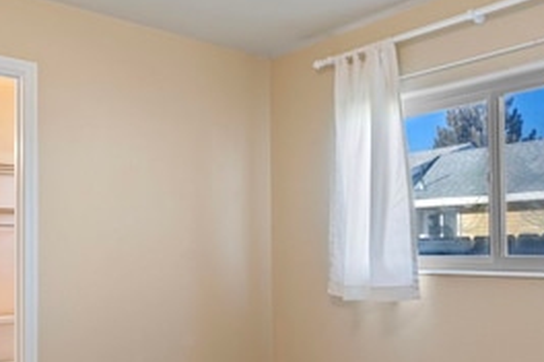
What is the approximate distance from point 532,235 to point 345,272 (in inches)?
35.9

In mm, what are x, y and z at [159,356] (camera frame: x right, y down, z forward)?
(-614, 964, 3236)

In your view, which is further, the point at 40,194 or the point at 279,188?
the point at 279,188

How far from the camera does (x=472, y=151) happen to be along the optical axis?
295 cm

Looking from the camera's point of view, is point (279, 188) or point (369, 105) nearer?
point (369, 105)

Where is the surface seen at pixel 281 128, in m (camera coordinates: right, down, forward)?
(0.05, -0.31, 3.85)

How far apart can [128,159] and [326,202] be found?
1124mm

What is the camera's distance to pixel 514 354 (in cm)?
262

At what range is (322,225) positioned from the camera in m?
3.54

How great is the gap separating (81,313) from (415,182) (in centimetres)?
179

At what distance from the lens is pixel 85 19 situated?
3.15 metres

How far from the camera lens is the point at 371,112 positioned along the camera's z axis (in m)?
3.16

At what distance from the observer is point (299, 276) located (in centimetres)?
364

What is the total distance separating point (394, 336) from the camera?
3081 mm

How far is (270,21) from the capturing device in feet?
11.0

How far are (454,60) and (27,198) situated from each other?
6.79 ft

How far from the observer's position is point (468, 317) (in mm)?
2790

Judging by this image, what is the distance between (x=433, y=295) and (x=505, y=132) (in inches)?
31.8

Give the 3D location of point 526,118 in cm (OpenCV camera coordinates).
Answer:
(109, -26, 277)

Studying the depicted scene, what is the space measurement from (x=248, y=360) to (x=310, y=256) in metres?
0.75
